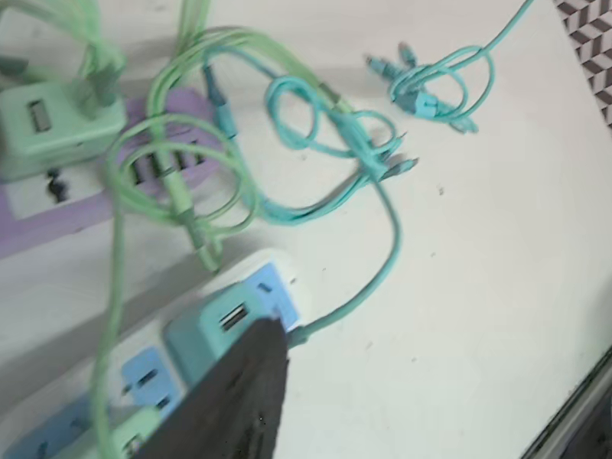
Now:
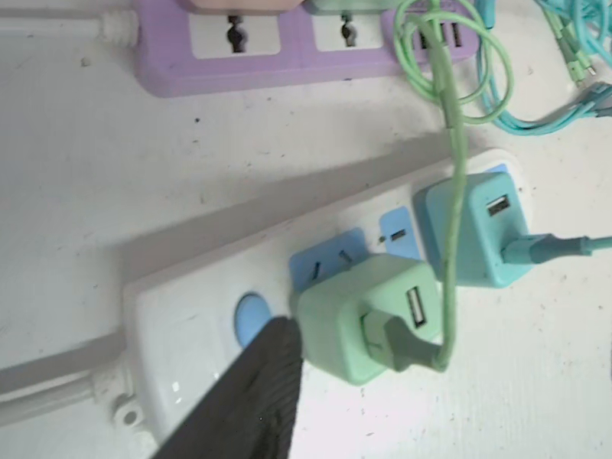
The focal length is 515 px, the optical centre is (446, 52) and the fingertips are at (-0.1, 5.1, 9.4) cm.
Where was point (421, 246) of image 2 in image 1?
[177, 380]
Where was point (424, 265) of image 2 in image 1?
[151, 407]
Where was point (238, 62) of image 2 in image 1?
out of view
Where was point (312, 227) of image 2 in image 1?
[34, 409]
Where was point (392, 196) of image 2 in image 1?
[137, 340]
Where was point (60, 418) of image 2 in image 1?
out of view
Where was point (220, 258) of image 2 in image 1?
out of view
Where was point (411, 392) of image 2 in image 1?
out of view
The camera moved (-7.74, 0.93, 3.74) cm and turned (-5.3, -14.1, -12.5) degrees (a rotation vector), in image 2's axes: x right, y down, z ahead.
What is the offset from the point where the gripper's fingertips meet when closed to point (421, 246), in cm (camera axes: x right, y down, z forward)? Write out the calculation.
Same point in image 1: (177, 380)
Lens distortion: small
Corrected for the turn = (177, 380) rotated by (5.3, 14.1, 12.5) degrees = (281, 246)
Shift in x = 281 − 421 = -140 px
Pixels from centre = 281 − 446 = -165 px
Depth = (focal length × move right − pixels from centre × move ahead) / shift = (515 × (-7.74) − (-165) × 3.74) / (-140) = (-3986.1 − (-617.1)) / (-140) = -3369 / (-140) = 24.1 cm
Right of the camera ≈ -1.3 cm
Down from the camera ≈ 8.5 cm
Offset = (right, down, depth) − fingertips = (-1.3, 8.5, 24.1) − (-0.1, 5.1, 9.4) = (-1.2, 3.4, 14.7) cm
Would the fingertips close on that exact spot? no
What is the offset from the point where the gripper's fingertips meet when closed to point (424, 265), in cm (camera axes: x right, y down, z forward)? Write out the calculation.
Same point in image 1: (151, 407)
Lens distortion: small
Corrected for the turn = (151, 407) rotated by (5.3, 14.1, 12.5) degrees = (258, 260)
Shift in x = 258 − 424 = -166 px
Pixels from centre = 258 − 446 = -188 px
Depth = (focal length × move right − pixels from centre × move ahead) / shift = (515 × (-7.74) − (-188) × 3.74) / (-166) = (-3986.1 − (-703.12)) / (-166) = -3282.98 / (-166) = 19.8 cm
Right of the camera ≈ -0.9 cm
Down from the camera ≈ 7.7 cm
Offset = (right, down, depth) − fingertips = (-0.9, 7.7, 19.8) − (-0.1, 5.1, 9.4) = (-0.8, 2.6, 10.4) cm
Would the fingertips close on that exact spot? no
